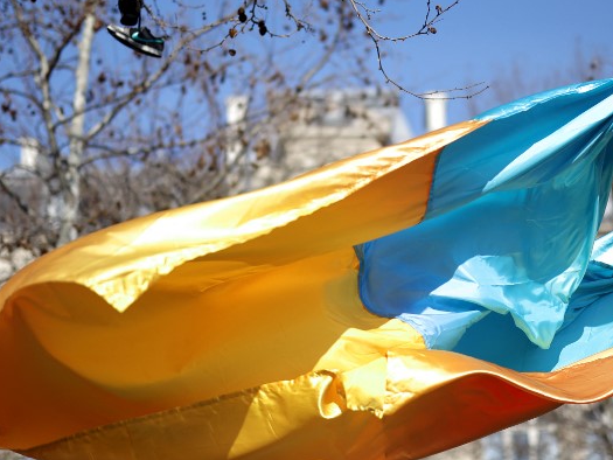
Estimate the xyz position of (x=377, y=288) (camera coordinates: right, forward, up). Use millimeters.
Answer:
(373, 7557, -309)

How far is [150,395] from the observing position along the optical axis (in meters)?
6.99

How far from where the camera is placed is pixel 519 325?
7.40m

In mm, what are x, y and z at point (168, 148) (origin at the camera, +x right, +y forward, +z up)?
(-1867, 19607, 1101)

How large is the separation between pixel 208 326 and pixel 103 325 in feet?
2.12

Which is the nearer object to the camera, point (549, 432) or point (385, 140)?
point (549, 432)

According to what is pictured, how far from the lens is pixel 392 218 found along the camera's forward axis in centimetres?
705

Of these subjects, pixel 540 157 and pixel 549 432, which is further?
pixel 549 432

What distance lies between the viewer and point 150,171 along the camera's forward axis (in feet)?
71.7

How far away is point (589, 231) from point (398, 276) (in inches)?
40.4

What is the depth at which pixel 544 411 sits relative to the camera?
682 centimetres

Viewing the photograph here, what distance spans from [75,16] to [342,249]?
11433 millimetres

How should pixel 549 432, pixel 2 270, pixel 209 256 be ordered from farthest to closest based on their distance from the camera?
pixel 549 432
pixel 2 270
pixel 209 256

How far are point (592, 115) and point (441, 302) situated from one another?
127 cm

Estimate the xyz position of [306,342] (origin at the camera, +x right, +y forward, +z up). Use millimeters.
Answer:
(0, 7227, -562)

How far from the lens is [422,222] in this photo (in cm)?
747

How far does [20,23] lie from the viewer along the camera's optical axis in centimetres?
1757

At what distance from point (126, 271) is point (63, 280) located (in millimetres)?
278

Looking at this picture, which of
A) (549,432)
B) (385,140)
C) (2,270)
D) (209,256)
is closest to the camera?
(209,256)

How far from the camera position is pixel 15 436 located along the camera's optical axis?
7.08 meters

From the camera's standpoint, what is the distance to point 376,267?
7.60 metres

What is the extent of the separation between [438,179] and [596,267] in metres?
1.16

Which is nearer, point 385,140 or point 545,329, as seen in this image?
point 545,329
